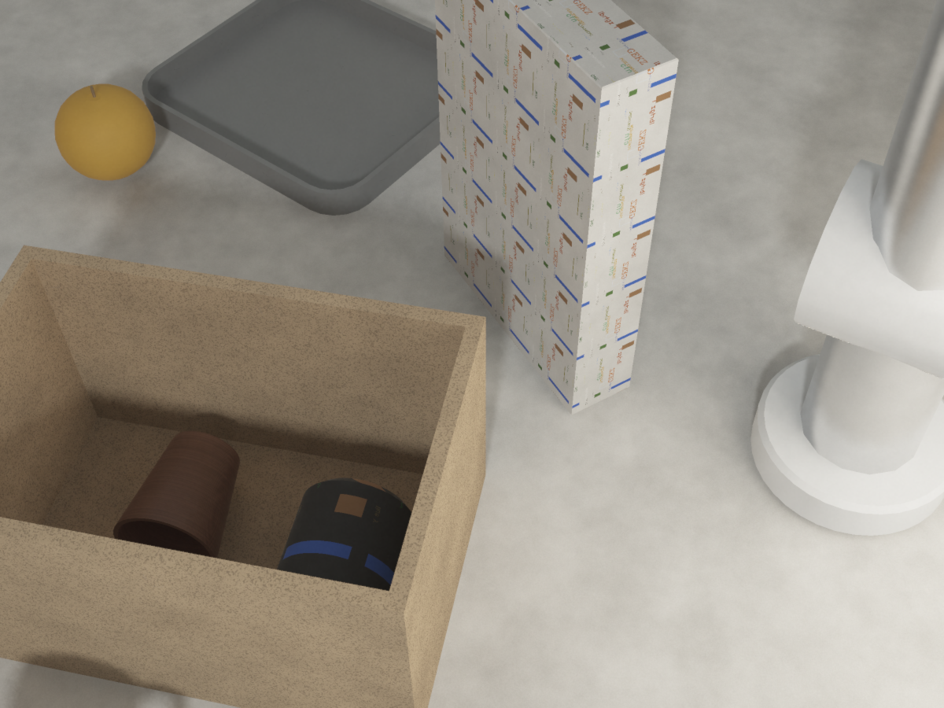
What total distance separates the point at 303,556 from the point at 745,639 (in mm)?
287

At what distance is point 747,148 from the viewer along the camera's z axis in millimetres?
1071

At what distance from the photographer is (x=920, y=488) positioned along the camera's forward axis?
798mm

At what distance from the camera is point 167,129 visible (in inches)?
43.08

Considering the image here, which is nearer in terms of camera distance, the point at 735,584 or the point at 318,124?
the point at 735,584

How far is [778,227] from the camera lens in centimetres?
100.6

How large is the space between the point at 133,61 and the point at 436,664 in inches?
27.52

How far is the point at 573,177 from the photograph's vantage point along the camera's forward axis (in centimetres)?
72.6

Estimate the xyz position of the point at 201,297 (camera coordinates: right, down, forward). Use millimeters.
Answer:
(-169, -35, 747)

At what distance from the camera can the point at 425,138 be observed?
1054 millimetres

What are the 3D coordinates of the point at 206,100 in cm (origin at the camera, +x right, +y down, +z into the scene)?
(-24.8, -23.7, 111.6)

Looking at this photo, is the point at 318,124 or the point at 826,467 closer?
the point at 826,467

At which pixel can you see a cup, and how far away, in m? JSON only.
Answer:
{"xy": [184, 497], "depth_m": 0.761}

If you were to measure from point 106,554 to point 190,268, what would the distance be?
406 millimetres

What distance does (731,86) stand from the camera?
1.127 m

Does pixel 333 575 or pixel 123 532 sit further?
pixel 123 532

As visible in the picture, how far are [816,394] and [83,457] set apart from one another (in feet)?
1.685

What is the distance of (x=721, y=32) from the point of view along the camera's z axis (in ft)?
3.874
